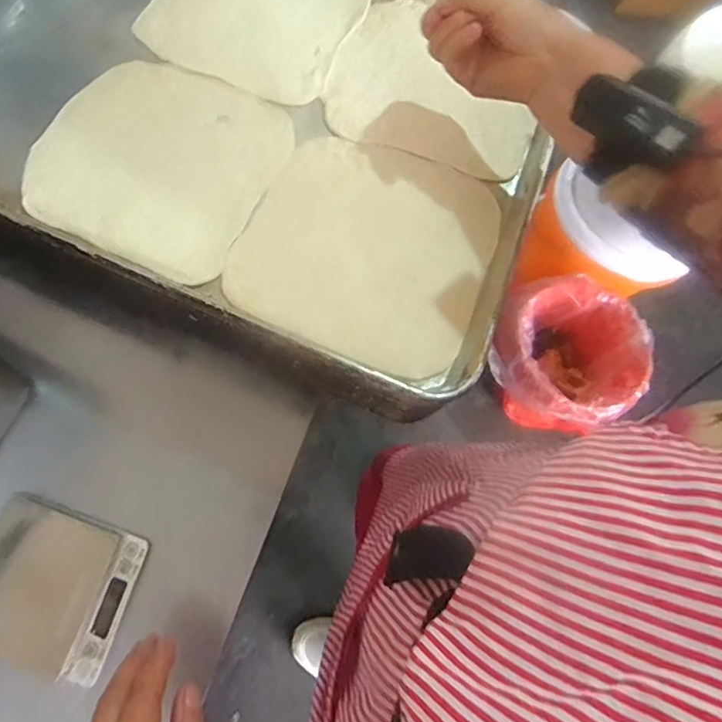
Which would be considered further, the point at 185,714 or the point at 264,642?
the point at 264,642

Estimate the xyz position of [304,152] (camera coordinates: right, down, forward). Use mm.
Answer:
(-50, -183, 469)

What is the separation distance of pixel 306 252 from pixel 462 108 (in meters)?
0.203

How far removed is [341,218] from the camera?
1.511ft

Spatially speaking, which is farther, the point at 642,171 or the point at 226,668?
the point at 226,668

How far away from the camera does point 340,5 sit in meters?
0.515

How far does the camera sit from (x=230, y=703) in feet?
3.699

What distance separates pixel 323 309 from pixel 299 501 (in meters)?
0.888

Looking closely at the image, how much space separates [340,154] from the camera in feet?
1.549

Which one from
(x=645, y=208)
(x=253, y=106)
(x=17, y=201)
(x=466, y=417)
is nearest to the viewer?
(x=645, y=208)

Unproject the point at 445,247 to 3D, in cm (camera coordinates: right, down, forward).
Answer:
(6.7, -9.6, 46.8)

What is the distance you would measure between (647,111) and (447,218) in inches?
6.84

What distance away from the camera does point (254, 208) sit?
1.487ft

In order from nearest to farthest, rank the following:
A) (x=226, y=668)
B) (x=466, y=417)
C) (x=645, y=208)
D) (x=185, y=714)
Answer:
(x=185, y=714), (x=645, y=208), (x=226, y=668), (x=466, y=417)

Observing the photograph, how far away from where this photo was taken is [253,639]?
1.176m

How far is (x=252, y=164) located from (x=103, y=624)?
0.389 meters

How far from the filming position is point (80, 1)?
480mm

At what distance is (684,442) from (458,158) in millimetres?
317

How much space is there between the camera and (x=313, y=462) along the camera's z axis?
1273 millimetres

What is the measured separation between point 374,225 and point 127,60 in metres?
0.283

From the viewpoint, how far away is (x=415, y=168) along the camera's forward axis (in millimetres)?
479

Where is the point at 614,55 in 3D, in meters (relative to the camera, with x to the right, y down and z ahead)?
(0.173, -0.212, 0.383)

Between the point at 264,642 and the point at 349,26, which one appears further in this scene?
the point at 264,642
